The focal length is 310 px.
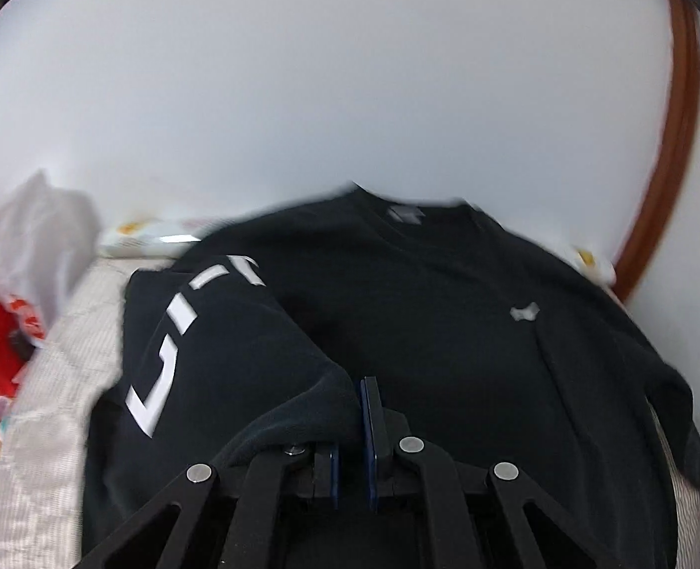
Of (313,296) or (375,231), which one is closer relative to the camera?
(313,296)

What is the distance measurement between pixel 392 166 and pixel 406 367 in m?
0.242

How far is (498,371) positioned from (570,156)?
0.352 meters

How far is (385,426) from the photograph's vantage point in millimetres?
83

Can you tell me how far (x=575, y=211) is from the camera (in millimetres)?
406

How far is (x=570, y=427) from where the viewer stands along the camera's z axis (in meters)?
0.203

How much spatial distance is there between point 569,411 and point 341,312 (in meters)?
0.247

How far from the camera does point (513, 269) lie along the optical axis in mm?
371

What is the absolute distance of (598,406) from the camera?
8.57 inches

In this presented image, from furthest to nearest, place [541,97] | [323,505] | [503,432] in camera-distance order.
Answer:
1. [541,97]
2. [503,432]
3. [323,505]

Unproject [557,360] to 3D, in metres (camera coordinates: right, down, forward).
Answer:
(0.223, 0.078, 0.268)

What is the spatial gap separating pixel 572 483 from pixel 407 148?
1.275 feet

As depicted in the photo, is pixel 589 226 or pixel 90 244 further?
pixel 589 226

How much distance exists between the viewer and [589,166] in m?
0.355

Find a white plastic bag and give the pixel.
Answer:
[40,230]

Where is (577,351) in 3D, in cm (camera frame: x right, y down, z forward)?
(26.4, 7.3, 27.8)

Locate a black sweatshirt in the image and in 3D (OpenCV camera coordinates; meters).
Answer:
[454,339], at (0.102, 0.053, 0.285)

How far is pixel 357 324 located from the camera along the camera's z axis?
11.25 inches

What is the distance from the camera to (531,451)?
191 mm
